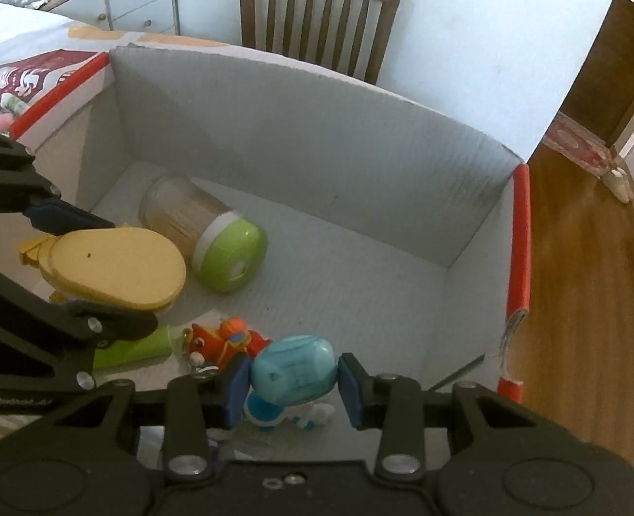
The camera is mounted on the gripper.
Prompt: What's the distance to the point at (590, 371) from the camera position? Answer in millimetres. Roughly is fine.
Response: ~1042 mm

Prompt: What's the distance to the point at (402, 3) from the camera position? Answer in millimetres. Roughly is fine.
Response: ~788 mm

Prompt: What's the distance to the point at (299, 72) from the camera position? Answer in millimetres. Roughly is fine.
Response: ~179 mm

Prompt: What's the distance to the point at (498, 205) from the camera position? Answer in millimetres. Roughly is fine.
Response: ~178 mm

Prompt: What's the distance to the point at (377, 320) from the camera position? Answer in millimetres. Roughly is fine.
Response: ~221 mm

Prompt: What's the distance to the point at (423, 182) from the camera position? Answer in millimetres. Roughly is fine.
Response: ~203 mm

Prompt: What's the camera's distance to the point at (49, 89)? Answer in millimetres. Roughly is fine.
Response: ~335 mm

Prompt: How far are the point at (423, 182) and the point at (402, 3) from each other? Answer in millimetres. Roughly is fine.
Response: ~895 mm

